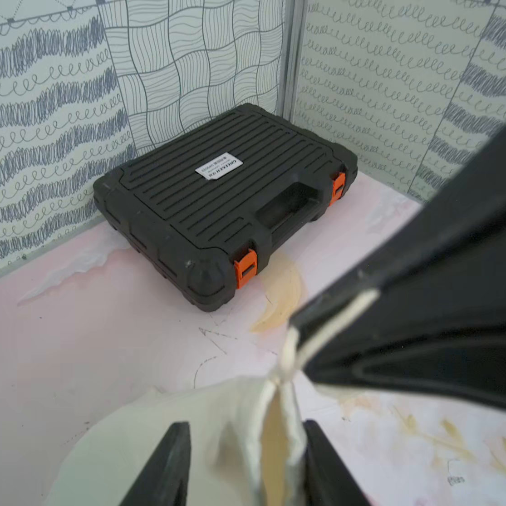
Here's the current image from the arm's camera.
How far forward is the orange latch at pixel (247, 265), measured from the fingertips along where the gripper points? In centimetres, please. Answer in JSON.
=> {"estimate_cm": 29.9}
